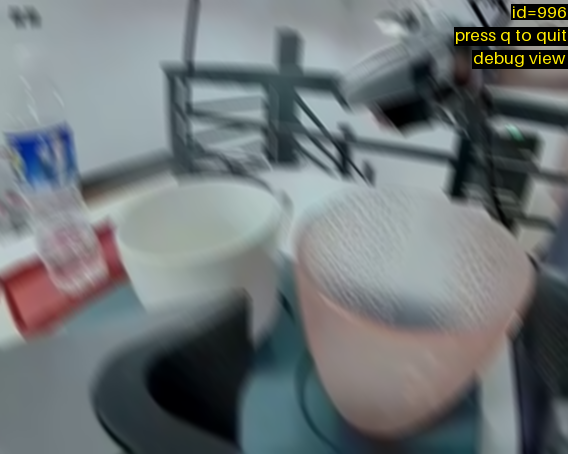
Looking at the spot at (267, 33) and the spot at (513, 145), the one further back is the spot at (513, 145).
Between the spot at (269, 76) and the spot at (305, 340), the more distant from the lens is the spot at (269, 76).
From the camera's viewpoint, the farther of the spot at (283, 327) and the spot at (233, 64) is the spot at (233, 64).
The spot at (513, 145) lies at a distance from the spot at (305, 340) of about five thousand four hundred fifty-one millimetres.
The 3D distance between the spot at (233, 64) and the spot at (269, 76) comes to two thousand three hundred fifty-six millimetres.
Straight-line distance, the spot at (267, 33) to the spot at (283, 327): three thousand seven hundred forty-three millimetres.
